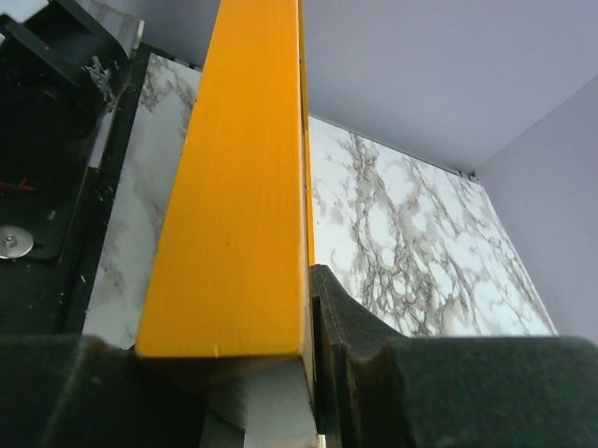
Measured from the camera, the surface at <484, 304> sits behind the surface at <64, 327> by 29.6 centimetres.
The range from the camera to the surface at <17, 88> is 23.5 centimetres.
The surface at <339, 87> lies at roughly 63.6 centimetres from the camera.
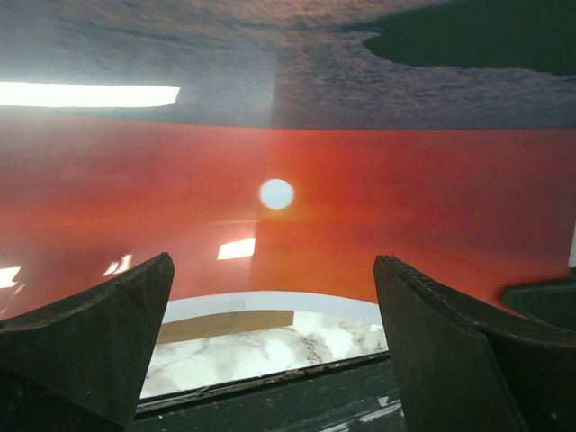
Measured from the camera, the surface at <142, 249> sits behind the surface at <419, 312> by 15.4 centimetres.
The range from the camera to the surface at <27, 294> is 22.1 centimetres.
The surface at <467, 340> lies at roughly 7.3 centimetres from the camera.
